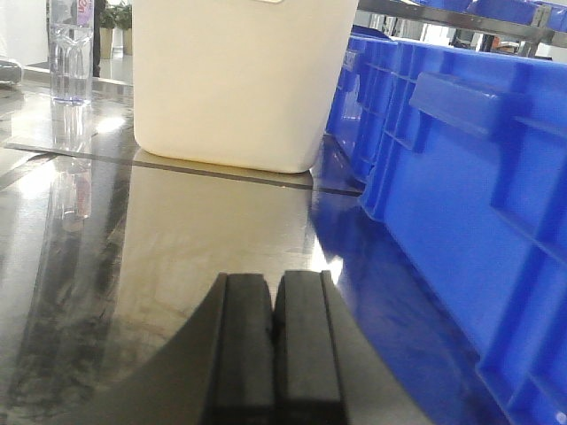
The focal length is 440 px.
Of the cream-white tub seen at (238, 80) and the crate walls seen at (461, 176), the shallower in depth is the crate walls.
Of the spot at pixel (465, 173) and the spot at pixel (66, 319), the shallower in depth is the spot at pixel (66, 319).
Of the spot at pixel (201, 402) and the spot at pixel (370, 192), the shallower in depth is the spot at pixel (201, 402).
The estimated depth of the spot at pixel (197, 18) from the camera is 17.3 inches.
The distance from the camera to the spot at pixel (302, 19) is 17.4 inches.
